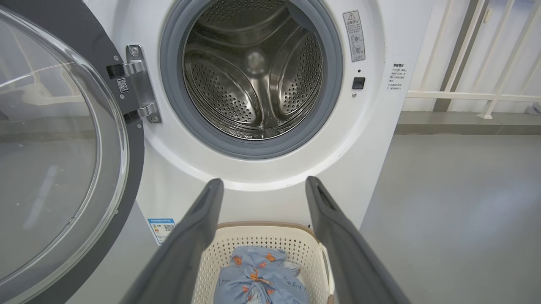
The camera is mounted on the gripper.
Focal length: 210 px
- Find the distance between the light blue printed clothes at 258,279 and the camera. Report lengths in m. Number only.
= 0.447
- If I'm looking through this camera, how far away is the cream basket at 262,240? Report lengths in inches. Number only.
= 20.9
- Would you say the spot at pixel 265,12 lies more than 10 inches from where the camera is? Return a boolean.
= true
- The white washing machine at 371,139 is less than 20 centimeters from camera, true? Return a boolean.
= false
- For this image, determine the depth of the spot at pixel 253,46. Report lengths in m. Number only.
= 0.624
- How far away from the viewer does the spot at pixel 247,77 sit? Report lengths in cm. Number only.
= 68.4
